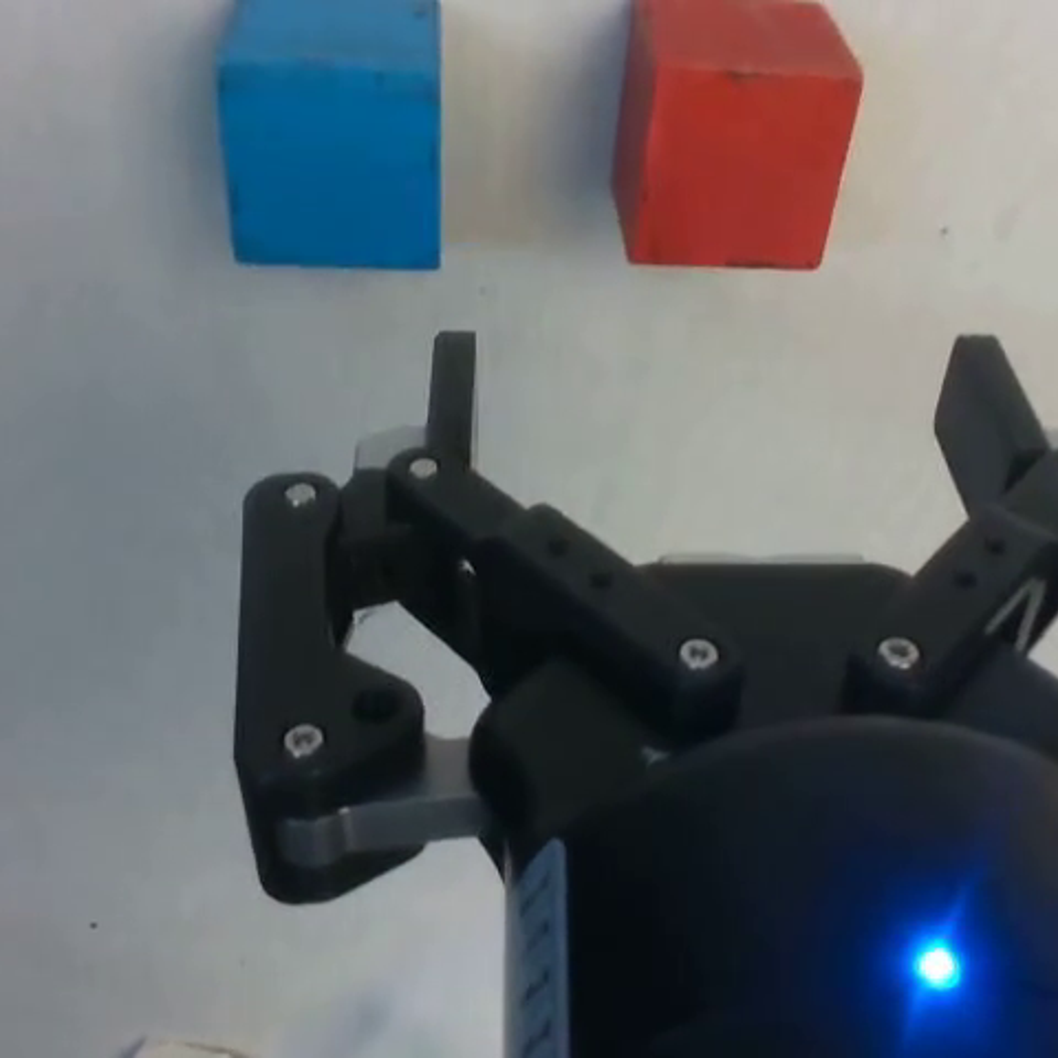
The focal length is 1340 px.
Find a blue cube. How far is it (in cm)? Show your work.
Position in the image: (331, 131)
Edges: (221, 134), (439, 134)
Apparent span = 439 − 221 = 218 px
True span ≈ 4.9 cm
Distance from the camera = focal length × true span / apparent span = 1340 × 4.9 / 218 = 30.1 cm
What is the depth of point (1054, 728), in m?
0.137
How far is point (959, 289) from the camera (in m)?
0.398
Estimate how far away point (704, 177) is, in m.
0.317
